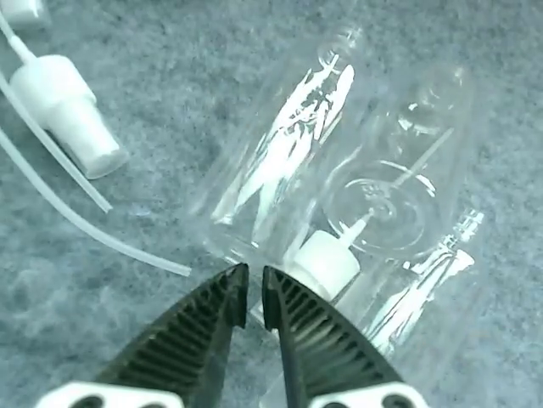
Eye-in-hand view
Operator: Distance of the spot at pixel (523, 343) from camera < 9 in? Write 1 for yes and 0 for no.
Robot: 1
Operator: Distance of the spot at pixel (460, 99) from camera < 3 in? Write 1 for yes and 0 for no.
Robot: 0
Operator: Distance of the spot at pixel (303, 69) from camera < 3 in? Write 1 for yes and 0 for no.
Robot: 0
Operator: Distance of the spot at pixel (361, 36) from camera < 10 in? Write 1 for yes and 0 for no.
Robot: 1
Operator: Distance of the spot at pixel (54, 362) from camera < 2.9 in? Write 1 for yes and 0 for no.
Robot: 0
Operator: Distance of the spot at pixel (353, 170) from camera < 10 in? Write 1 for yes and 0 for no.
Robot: 1
